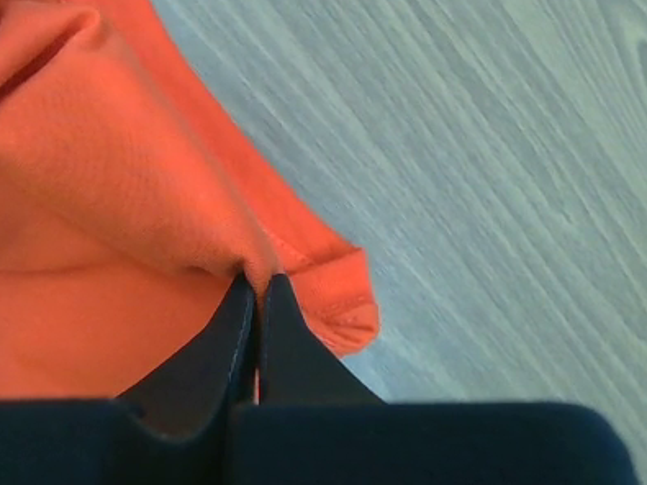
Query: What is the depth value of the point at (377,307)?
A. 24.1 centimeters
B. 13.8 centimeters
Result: A. 24.1 centimeters
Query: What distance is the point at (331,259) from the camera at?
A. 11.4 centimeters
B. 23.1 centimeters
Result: B. 23.1 centimeters
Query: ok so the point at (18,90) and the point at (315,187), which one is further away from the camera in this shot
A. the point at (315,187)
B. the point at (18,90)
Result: A. the point at (315,187)
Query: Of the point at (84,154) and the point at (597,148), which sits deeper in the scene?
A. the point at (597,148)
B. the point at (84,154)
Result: A. the point at (597,148)
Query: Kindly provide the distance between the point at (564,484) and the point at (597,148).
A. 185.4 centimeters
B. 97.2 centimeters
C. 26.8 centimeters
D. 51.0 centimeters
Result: C. 26.8 centimeters
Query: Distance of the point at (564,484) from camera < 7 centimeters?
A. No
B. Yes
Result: B. Yes
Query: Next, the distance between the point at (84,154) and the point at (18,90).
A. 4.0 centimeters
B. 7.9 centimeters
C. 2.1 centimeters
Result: C. 2.1 centimeters
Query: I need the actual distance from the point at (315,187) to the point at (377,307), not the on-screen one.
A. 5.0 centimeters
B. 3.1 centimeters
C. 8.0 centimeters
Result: A. 5.0 centimeters
